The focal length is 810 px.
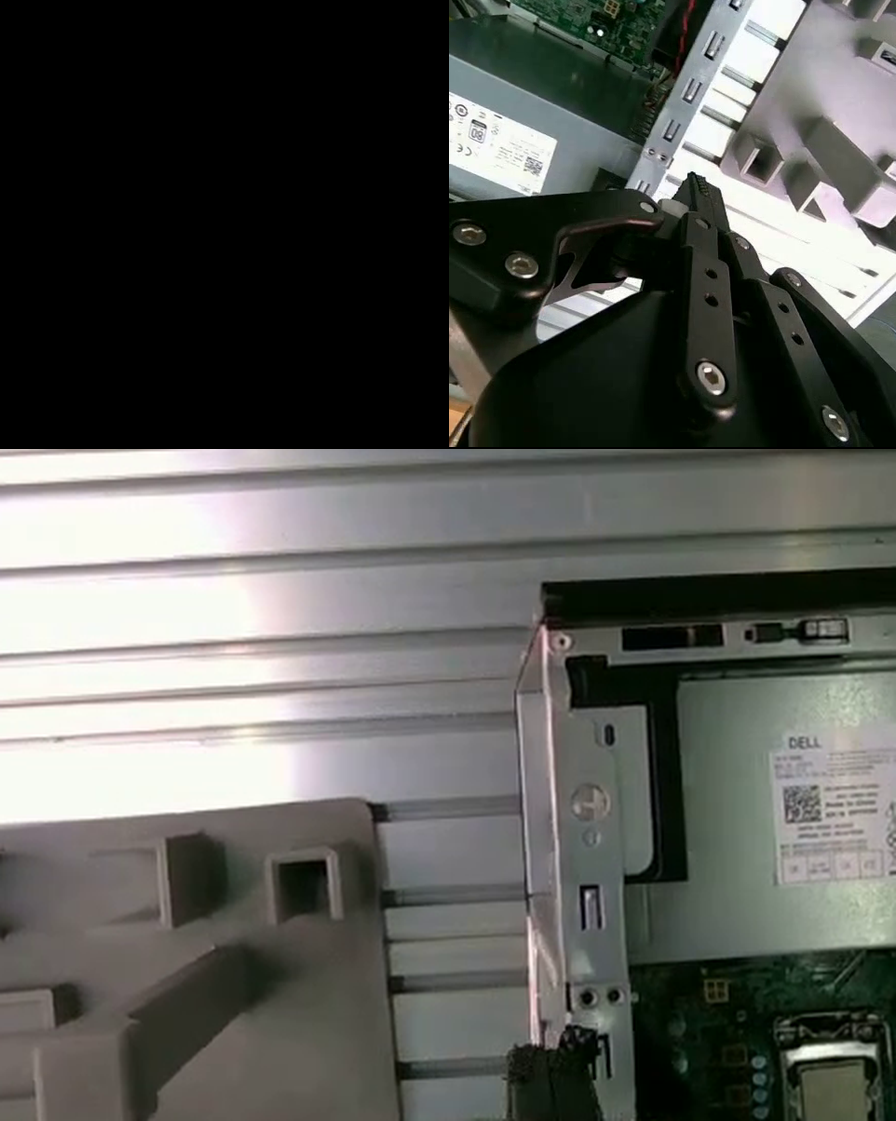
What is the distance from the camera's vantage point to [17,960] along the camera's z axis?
376 millimetres

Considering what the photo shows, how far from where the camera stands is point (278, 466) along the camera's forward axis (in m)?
0.380

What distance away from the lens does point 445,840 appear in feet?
1.232

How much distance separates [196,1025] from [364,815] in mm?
114

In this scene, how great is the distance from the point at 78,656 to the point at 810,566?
347mm

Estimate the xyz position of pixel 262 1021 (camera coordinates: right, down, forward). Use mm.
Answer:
(-83, 107, 372)

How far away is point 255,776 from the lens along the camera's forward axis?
379 millimetres

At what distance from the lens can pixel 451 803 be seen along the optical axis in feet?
1.232

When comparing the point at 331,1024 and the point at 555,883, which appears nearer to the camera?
the point at 555,883

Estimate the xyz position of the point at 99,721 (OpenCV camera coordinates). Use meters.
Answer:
(-0.161, -0.029, 0.383)

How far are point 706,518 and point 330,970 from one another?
0.273 meters

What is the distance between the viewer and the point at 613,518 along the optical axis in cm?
37.3

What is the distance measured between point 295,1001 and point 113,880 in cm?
9.8

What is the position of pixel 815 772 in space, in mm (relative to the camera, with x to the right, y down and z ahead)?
(100, -3, 215)

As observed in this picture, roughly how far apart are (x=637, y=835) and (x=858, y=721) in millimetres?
71

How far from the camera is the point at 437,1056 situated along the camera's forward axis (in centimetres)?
37.5

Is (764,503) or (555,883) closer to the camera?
(555,883)

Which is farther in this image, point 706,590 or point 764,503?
point 764,503

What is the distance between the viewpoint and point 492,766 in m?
0.374

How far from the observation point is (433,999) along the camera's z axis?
37.5 cm

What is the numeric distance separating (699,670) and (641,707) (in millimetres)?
23
